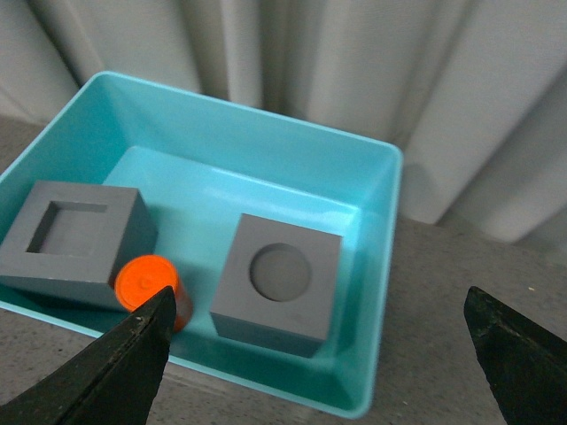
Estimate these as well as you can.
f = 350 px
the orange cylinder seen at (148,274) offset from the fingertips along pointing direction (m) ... 0.14
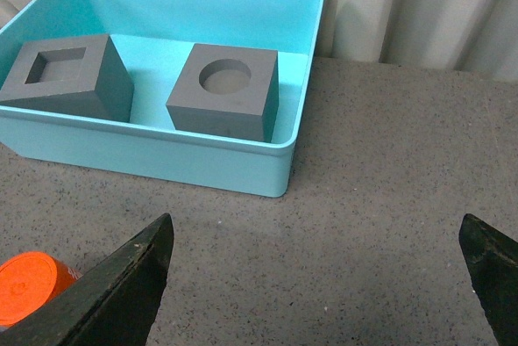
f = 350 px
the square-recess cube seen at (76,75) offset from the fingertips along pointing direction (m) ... 0.26
